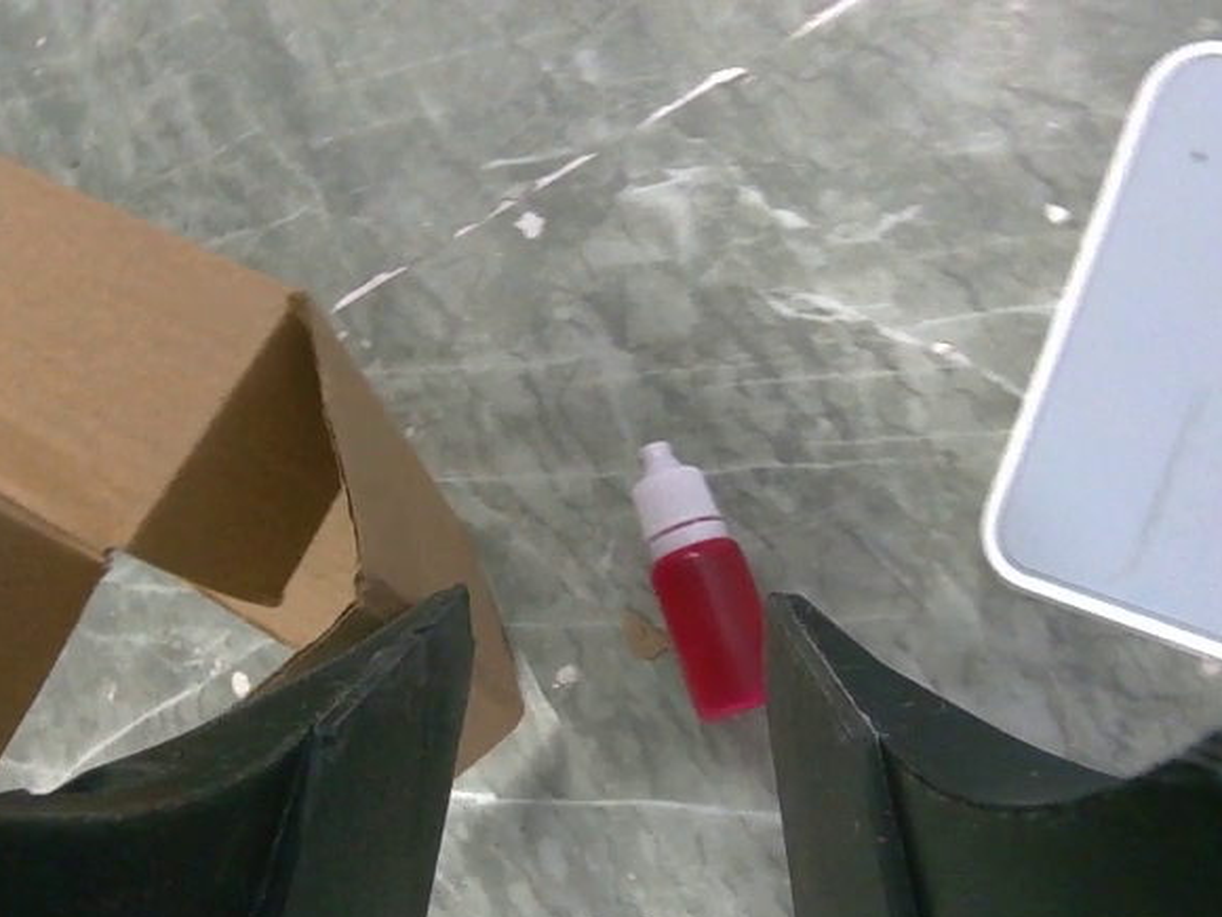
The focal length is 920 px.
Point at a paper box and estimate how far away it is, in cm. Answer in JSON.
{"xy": [36, 384], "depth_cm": 13.9}
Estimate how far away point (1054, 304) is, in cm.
18.5
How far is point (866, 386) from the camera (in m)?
0.20
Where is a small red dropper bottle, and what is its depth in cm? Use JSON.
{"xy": [700, 578], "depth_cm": 18.5}
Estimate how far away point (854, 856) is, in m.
0.08
